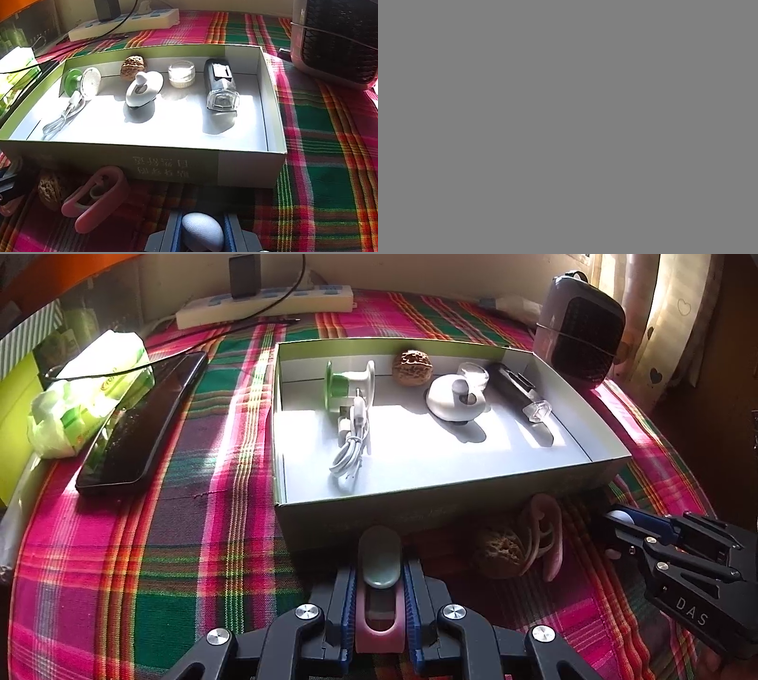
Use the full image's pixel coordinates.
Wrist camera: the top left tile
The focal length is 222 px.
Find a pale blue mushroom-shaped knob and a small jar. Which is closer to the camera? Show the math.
Pale blue mushroom-shaped knob: at (203, 232), depth ~ 10.1 cm
Small jar: at (181, 74), depth ~ 20.5 cm
Compare the depths: 10.1 < 20.5
Closer: pale blue mushroom-shaped knob
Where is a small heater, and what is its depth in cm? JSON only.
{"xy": [343, 29], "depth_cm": 16.4}
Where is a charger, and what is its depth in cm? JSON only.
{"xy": [107, 6], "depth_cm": 35.3}
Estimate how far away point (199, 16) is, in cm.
41.1
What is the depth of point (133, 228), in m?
0.127
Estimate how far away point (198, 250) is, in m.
0.104
